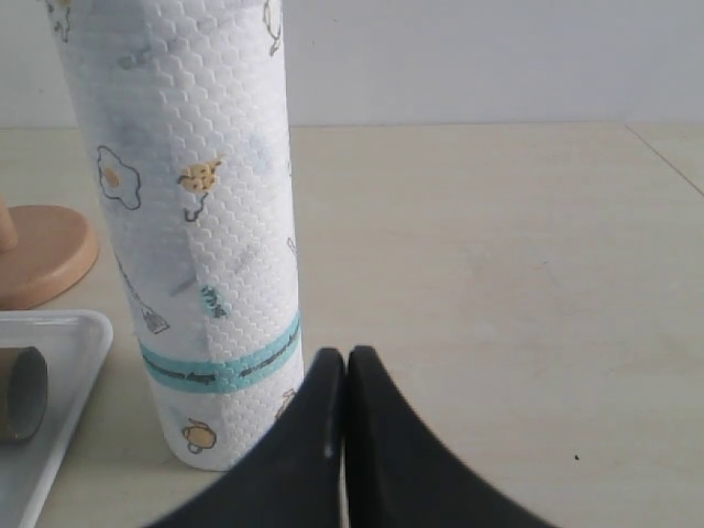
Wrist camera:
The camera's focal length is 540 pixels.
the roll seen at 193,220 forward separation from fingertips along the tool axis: 96 mm
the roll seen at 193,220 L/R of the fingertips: left
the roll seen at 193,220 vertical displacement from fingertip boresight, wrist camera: 7 mm up
